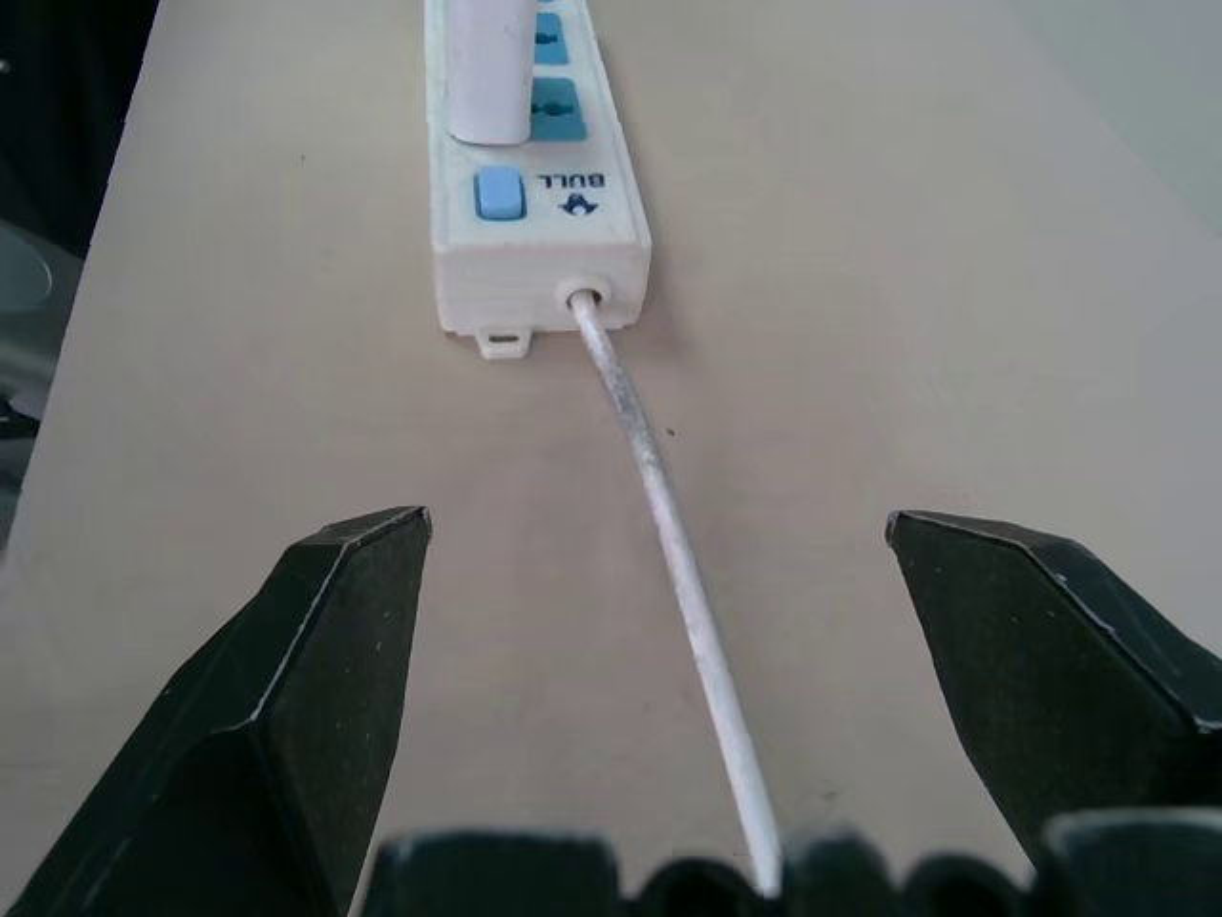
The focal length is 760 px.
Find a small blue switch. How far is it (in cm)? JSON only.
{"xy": [497, 193], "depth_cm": 18.6}
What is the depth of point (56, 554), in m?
0.158
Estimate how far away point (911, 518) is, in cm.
10.3
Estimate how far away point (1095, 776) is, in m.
0.065
